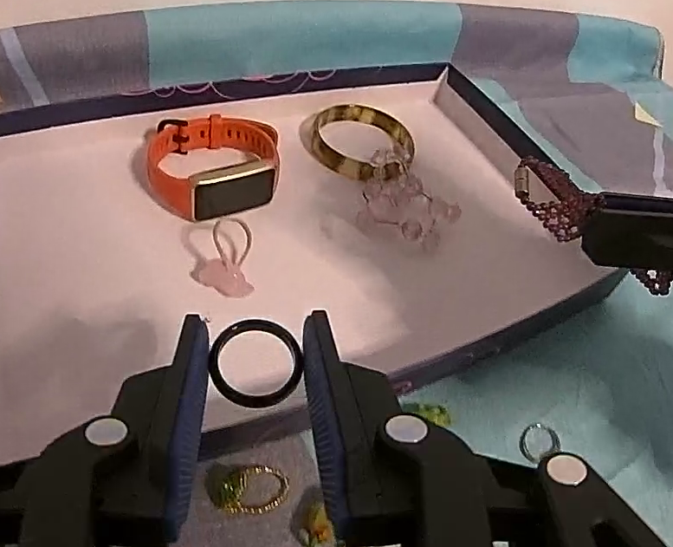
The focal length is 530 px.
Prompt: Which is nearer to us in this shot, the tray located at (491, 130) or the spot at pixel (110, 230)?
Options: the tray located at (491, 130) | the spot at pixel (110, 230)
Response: the spot at pixel (110, 230)

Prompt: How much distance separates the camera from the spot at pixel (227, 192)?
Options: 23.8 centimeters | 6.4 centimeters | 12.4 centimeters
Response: 23.8 centimeters

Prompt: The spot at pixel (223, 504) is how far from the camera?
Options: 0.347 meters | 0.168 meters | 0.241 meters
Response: 0.168 meters

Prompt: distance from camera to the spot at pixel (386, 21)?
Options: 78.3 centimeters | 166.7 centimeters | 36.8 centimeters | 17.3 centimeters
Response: 36.8 centimeters

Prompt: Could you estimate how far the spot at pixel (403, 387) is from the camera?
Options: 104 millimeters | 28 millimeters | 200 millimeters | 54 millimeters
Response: 200 millimeters

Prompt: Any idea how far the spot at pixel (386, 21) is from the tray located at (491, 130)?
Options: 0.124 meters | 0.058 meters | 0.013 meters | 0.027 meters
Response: 0.124 meters

